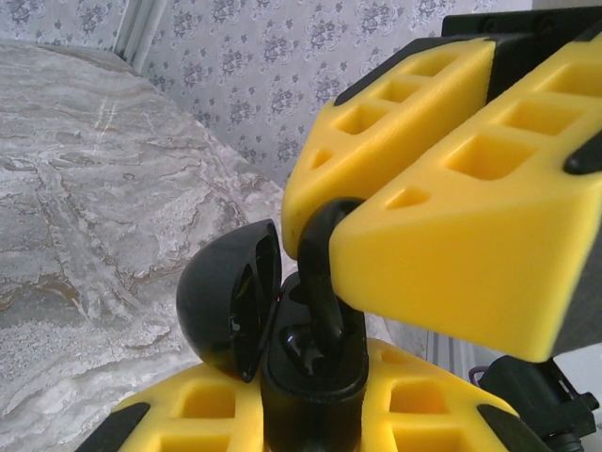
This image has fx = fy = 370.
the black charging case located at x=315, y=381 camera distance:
6.4 centimeters.
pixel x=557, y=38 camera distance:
9.0 centimeters.
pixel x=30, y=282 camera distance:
27.7 centimeters.
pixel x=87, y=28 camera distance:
61.5 centimeters.
